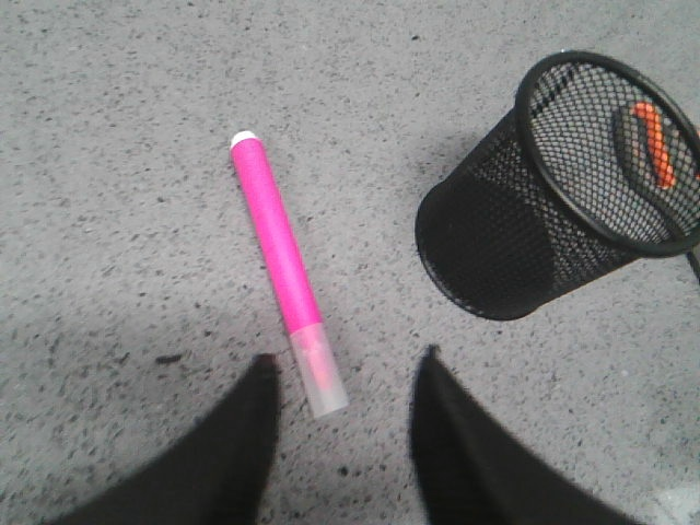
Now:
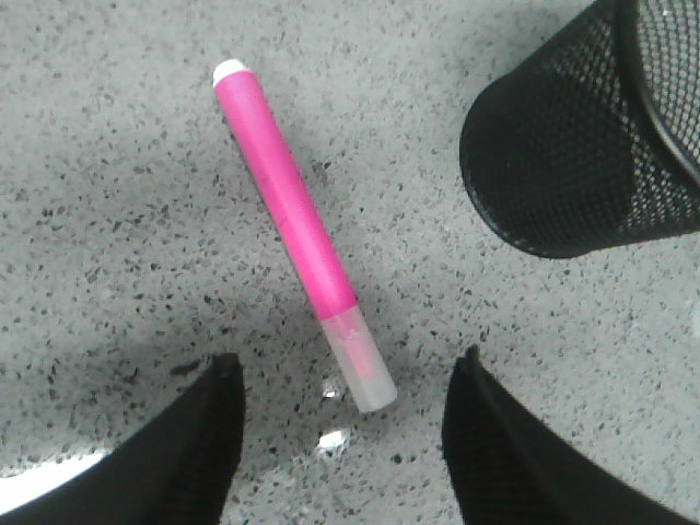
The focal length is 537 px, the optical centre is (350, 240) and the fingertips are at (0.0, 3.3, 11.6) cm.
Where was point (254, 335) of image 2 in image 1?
[231, 341]
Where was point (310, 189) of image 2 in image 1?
[294, 232]
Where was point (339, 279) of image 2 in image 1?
[310, 299]
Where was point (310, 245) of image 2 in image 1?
[289, 269]
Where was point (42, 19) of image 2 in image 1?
[110, 88]
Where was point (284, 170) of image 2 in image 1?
[276, 212]
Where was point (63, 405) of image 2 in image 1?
[58, 373]
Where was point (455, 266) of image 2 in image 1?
[407, 312]
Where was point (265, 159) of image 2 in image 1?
[262, 201]
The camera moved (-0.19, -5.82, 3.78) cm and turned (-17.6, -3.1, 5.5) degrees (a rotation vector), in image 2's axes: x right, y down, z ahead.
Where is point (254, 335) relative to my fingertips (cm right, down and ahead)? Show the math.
In image 1: (231, 341)
Lens distortion: small
With the camera's turn undone = (231, 341) rotated by (17.6, 3.1, -5.5) degrees = (265, 184)
Shift in y = 184 − 335 = -151 px
Pixels from centre = 184 − 240 = -56 px
Depth = (focal length × move down − pixels from centre × move ahead) ÷ shift = (537 × (-5.82) − (-56) × 3.78) ÷ (-151) = (-3125.34 − (-211.68)) ÷ (-151) = -2913.66 ÷ (-151) = 19.3 cm
Right of the camera = (x − centre x) × depth ÷ focal length = (254 − 350) × 19.3 ÷ 537 = -3.5 cm
Down from the camera = (y − centre y) × depth ÷ focal length = (335 − 240) × 19.3 ÷ 537 = 3.4 cm
Offset = (right, down, depth) − fingertips = (-3.5, 3.4, 19.3) − (0.0, 3.3, 11.6) = (-3.5, 0.1, 7.7) cm
Would the fingertips close on that exact spot? no
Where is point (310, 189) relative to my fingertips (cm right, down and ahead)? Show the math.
In image 1: (294, 232)
Lens distortion: small
With the camera's turn undone = (294, 232) rotated by (17.6, 3.1, -5.5) degrees = (313, 66)
Shift in y = 66 − 189 = -123 px
Pixels from centre = 66 − 240 = -174 px
Depth = (focal length × move down − pixels from centre × move ahead) ÷ shift = (537 × (-5.82) − (-174) × 3.78) ÷ (-123) = (-3125.34 − (-657.72)) ÷ (-123) = -2467.62 ÷ (-123) = 20.1 cm
Right of the camera = (x − centre x) × depth ÷ focal length = (310 − 350) × 20.1 ÷ 537 = -1.5 cm
Down from the camera = (y − centre y) × depth ÷ focal length = (189 − 240) × 20.1 ÷ 537 = -1.9 cm
Offset = (right, down, depth) − fingertips = (-1.5, -1.9, 20.1) − (0.0, 3.3, 11.6) = (-1.5, -5.2, 8.5) cm
Would the fingertips close on that exact spot? no
